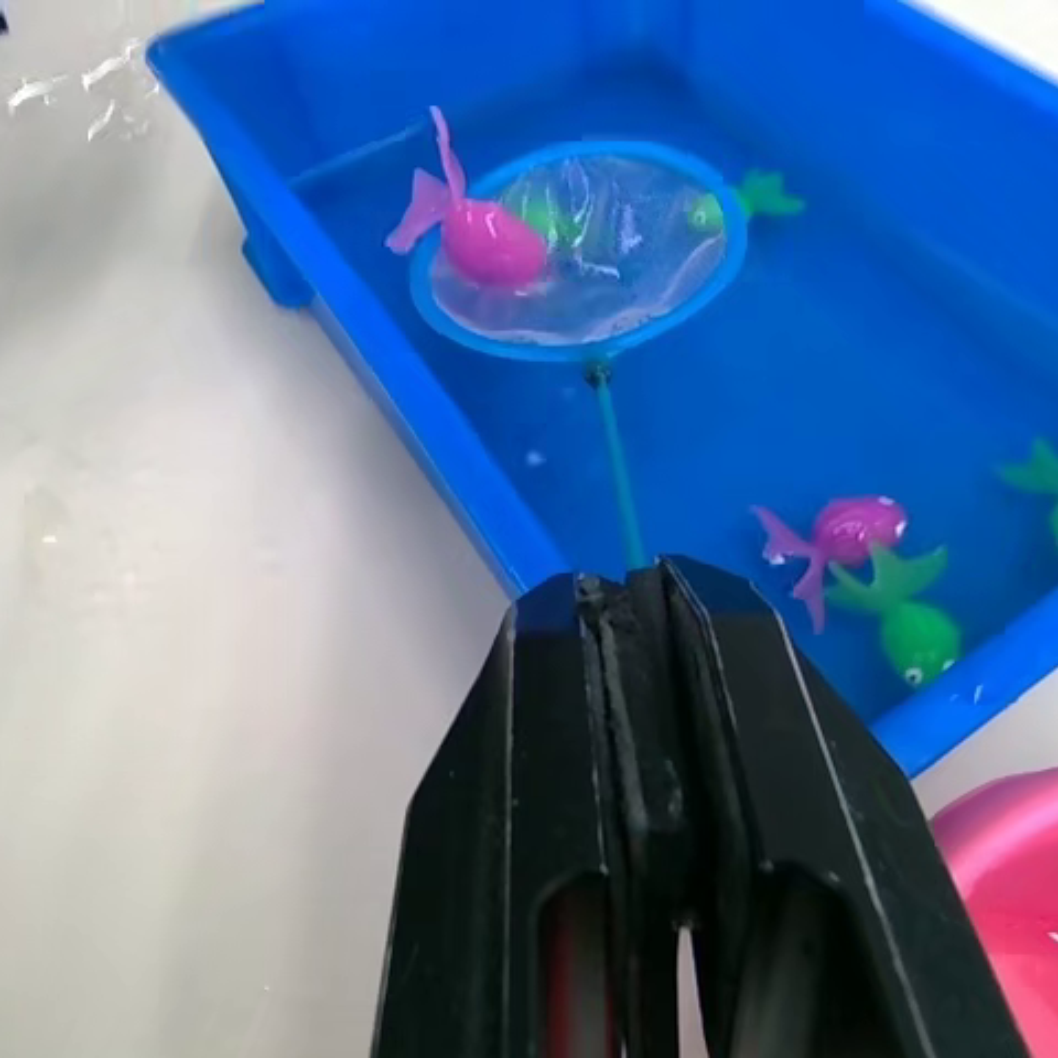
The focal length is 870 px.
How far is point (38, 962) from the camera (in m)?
0.189
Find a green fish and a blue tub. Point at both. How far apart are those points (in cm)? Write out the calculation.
Green fish: at (922, 640), depth ≈ 19.4 cm
Blue tub: at (922, 274), depth ≈ 25.8 cm
Difference across the image ≈ 10.4 cm
Depth difference = 25.8 - 19.4 = 6.4 cm
Straight-line distance = √(difference across the image² + depth difference²) = √(10.4² + 6.4²) = 12.2 cm
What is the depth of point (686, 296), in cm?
19.0
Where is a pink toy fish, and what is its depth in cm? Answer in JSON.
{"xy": [490, 247], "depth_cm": 20.5}
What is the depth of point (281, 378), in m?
0.272
